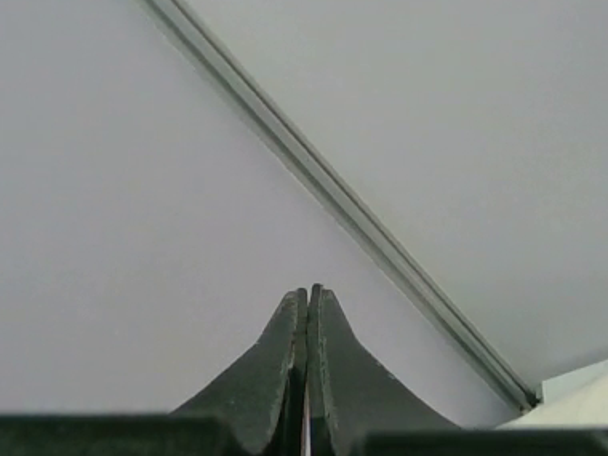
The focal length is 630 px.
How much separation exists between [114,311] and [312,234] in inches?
10.25

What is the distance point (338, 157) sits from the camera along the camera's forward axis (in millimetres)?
751

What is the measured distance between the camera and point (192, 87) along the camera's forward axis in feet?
2.277

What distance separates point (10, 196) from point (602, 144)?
1.927ft

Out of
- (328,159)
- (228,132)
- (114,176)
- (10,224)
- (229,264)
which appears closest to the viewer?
(10,224)

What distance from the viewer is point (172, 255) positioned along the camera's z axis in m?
0.602

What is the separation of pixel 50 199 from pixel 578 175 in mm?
548

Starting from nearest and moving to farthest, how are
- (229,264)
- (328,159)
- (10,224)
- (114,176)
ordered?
(10,224) → (114,176) → (229,264) → (328,159)

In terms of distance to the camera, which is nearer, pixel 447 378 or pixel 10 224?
pixel 10 224

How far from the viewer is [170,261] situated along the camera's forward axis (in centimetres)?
59.8

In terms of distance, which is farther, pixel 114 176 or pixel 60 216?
pixel 114 176

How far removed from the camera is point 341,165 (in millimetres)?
756

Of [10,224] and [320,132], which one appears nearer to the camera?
[10,224]

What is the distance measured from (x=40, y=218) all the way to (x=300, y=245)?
28.1cm

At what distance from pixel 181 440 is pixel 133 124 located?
2.049 feet

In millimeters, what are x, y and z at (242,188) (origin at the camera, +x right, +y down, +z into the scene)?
(-67, -44, 687)

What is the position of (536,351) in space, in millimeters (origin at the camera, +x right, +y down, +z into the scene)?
(325, 172, 869)

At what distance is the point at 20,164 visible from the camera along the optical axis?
54.5 cm

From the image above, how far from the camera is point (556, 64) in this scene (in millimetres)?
626

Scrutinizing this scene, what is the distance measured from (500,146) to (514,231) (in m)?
0.120

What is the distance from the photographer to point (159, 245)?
598mm

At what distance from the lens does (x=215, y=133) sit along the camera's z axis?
691mm

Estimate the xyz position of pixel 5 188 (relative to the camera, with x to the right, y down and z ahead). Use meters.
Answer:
(-0.252, -0.034, 0.532)
